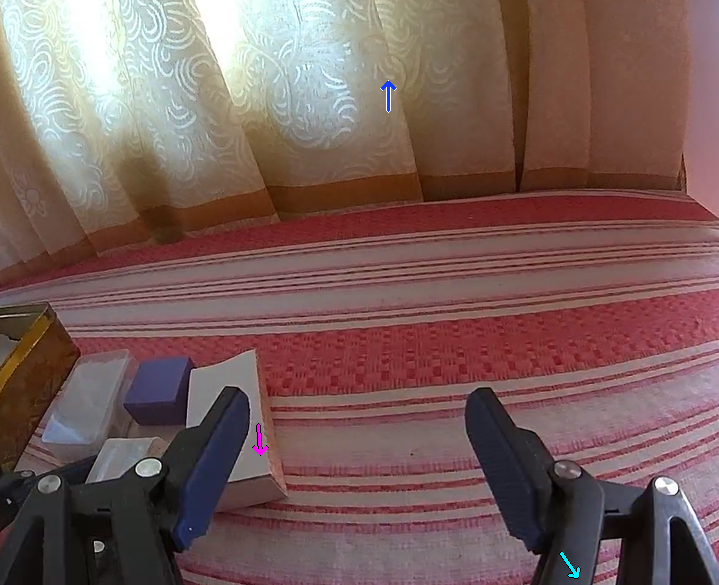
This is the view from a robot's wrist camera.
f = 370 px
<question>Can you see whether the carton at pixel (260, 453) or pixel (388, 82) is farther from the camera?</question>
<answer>pixel (388, 82)</answer>
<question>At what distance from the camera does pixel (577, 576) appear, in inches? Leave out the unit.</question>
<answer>1.6</answer>
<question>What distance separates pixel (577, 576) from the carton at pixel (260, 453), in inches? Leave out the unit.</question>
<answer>4.9</answer>
